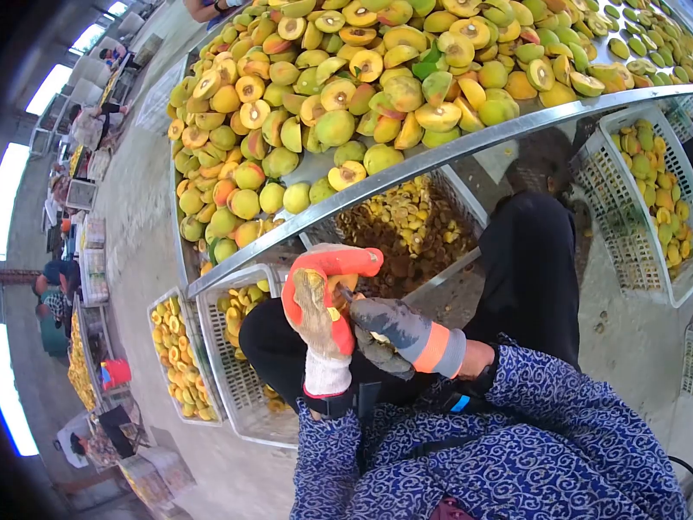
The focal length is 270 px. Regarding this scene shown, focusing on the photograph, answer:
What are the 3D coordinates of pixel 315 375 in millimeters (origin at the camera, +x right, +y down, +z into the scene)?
(-39, 135, 293)

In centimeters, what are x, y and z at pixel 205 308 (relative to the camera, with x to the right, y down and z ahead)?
(-46.9, 15.2, 78.1)

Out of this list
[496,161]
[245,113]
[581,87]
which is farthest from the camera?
[496,161]

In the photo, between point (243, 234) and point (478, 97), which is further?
point (243, 234)

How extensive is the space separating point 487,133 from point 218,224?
1.665 ft

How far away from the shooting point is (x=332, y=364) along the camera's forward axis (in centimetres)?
29.2

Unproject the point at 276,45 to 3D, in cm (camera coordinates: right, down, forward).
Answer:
(-14.8, -39.6, 36.7)

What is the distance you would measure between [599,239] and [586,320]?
10.34 inches

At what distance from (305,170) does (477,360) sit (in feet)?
1.413

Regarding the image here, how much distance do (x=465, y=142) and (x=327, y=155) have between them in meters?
0.254

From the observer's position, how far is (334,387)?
0.968ft

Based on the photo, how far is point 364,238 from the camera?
787 mm

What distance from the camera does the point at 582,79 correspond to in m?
0.234

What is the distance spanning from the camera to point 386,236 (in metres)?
0.746

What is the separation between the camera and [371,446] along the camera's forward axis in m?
0.346

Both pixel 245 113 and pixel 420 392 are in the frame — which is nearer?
pixel 420 392

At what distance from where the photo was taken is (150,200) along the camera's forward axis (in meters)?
1.377

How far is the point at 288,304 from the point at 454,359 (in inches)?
7.33

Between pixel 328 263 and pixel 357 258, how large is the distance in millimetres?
28

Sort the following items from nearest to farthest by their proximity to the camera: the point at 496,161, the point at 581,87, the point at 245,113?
the point at 581,87 < the point at 245,113 < the point at 496,161

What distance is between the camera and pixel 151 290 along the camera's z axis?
1.373 metres

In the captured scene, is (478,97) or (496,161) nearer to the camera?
(478,97)

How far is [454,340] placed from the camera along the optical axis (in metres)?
0.259
